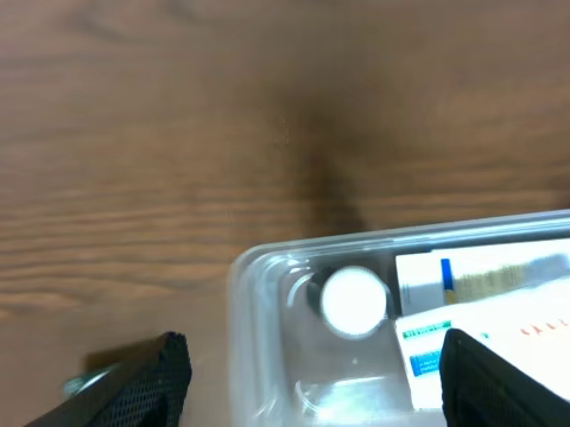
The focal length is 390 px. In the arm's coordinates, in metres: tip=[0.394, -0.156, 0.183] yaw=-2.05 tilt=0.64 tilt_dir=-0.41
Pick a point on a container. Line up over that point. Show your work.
Container: at (314, 378)
Where the gripper would land: (315, 306)
Gap right in the image ≈ 0.000 m
Gap up in the image ≈ -0.052 m
Image right, in the arm's axes = (cos(yaw), sin(yaw)) = (cos(-2.05), sin(-2.05)) = (-0.461, -0.887)
Image up, in the arm's axes = (-sin(yaw), cos(yaw)) = (0.887, -0.461)
Move = gap right * image right + gap up * image up = 0.000 * (-0.461, -0.887) + (-0.052) * (0.887, -0.461) = (-0.046, 0.024) m
Goal = tip + move = (0.394, -0.156) + (-0.046, 0.024) = (0.348, -0.132) m
Distance to move = sqrt((-0.046)^2 + 0.024^2) = 0.052 m
Lined up before the move (within 0.02 m)? 0.052 >= 0.02, so no
